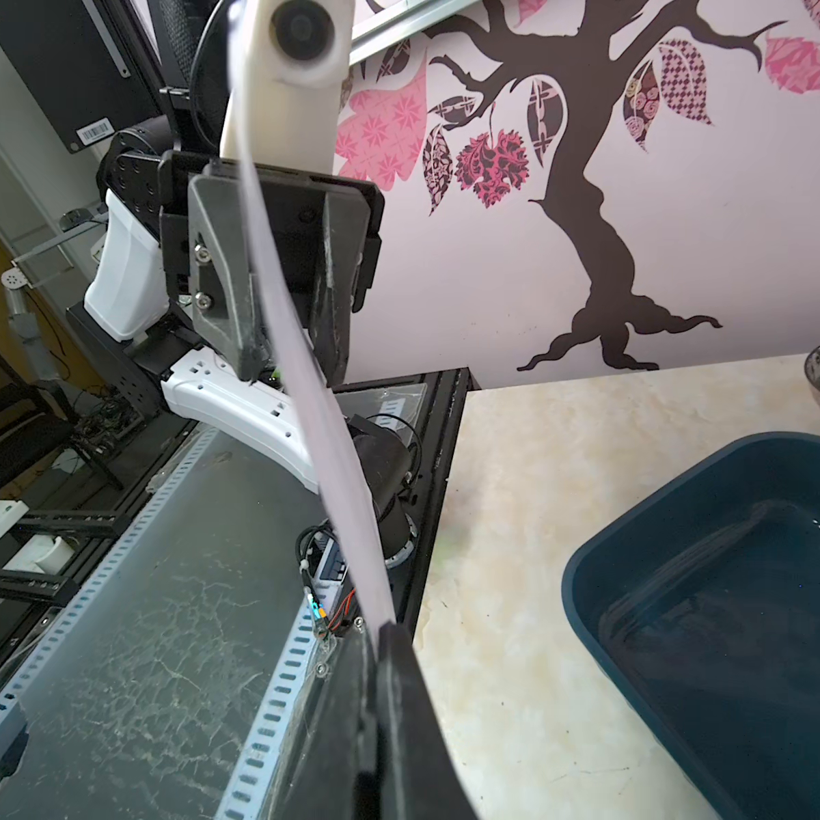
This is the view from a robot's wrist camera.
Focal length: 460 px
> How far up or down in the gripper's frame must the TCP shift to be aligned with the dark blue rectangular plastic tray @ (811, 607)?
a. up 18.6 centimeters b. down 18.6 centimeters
b
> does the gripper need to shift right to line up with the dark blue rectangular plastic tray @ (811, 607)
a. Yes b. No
a
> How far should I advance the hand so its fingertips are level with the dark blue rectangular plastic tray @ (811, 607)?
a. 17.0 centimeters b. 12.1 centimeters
a
